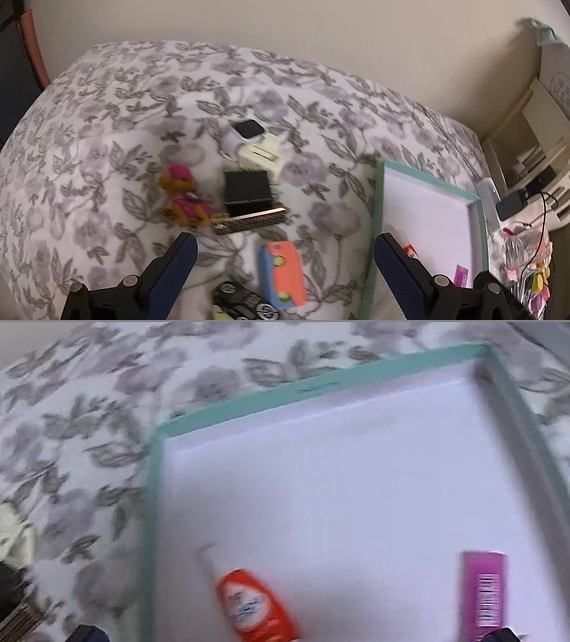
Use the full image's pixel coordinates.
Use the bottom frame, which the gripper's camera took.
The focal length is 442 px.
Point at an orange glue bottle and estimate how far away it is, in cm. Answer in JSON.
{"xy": [257, 619], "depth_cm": 21.1}
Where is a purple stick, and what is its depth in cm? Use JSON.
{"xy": [487, 602], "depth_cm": 19.2}
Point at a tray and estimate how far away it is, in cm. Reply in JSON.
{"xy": [148, 541], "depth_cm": 24.9}
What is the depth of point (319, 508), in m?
0.256
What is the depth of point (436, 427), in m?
0.260
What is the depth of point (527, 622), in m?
0.191
